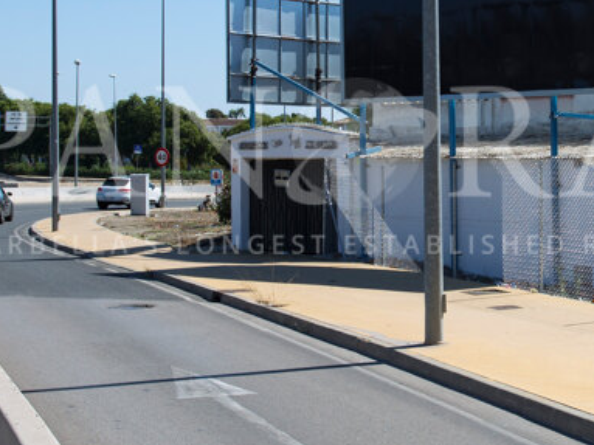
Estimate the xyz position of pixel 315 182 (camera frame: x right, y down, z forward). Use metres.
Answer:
(0.44, -0.89, 25.15)

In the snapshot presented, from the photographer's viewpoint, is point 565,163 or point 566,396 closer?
point 566,396

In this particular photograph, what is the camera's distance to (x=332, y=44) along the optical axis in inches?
1031

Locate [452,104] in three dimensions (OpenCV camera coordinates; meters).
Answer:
(2.84, -2.16, 20.82)

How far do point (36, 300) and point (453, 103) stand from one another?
318 inches

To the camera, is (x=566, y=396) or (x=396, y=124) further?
(x=396, y=124)

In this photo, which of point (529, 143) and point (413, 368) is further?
point (529, 143)

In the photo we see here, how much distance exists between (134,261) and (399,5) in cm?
770

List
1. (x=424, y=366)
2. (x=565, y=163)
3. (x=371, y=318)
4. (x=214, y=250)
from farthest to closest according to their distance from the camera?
(x=214, y=250) > (x=565, y=163) > (x=371, y=318) > (x=424, y=366)

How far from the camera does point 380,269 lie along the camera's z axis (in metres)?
21.9

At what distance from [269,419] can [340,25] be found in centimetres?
1738

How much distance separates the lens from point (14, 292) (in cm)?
1911

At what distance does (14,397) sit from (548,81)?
14494 millimetres

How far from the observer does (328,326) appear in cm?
1375

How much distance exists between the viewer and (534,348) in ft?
39.1

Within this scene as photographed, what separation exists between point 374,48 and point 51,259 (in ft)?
28.7

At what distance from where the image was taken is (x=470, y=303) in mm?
16033

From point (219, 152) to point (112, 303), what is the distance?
42.2ft

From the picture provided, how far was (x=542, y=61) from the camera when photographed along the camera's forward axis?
20.2 metres

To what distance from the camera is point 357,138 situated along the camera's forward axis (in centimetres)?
2402

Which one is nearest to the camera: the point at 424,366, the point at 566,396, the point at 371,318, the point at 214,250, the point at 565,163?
the point at 566,396

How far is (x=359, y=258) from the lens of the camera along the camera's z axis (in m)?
23.6

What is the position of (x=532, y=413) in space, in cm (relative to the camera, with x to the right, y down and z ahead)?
(188, 151, 908)
